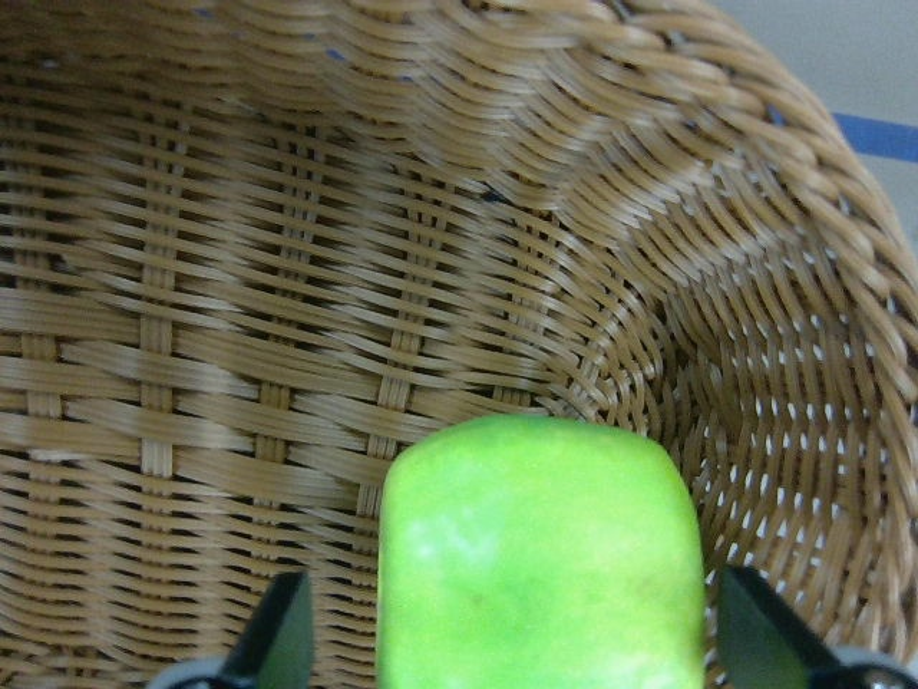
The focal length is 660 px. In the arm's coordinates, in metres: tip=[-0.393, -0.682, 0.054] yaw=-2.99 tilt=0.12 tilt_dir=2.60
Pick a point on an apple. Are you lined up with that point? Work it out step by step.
Apple: pixel (540, 544)
Going straight down, the gripper lands at: (512, 589)
Offset right in the image ~ 0.001 m
Offset up in the image ~ 0.023 m
Image right, in the arm's axes = (cos(yaw), sin(yaw)) = (cos(-2.99), sin(-2.99)) = (-0.989, -0.151)
Image up, in the arm's axes = (-sin(yaw), cos(yaw)) = (0.151, -0.989)
Move = offset right * image right + offset up * image up = 0.001 * (-0.989, -0.151) + 0.023 * (0.151, -0.989) = (0.002, -0.023) m
Goal = tip + move = (-0.393, -0.682) + (0.002, -0.023) = (-0.391, -0.705) m
Distance to move = sqrt(0.002**2 + (-0.023)**2) = 0.023 m
Lined up (within 0.02 m)? 0.023 >= 0.02, so no
